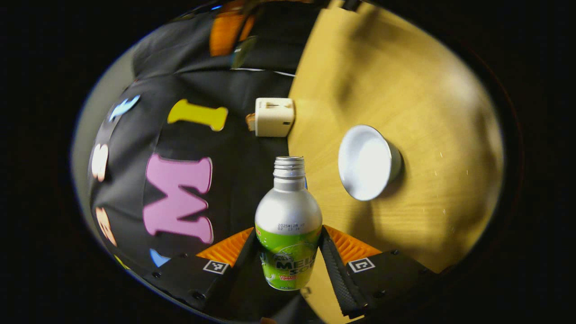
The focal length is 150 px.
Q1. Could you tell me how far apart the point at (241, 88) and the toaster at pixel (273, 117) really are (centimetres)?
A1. approximately 26.0 cm

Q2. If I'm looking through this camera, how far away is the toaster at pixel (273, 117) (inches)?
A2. approximately 19.9 in

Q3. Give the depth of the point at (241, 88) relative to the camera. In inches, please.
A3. approximately 21.7 in

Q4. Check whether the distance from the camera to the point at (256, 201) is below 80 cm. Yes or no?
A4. yes

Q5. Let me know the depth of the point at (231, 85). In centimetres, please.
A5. approximately 53.1 cm

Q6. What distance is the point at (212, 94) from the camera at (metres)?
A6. approximately 0.539 m

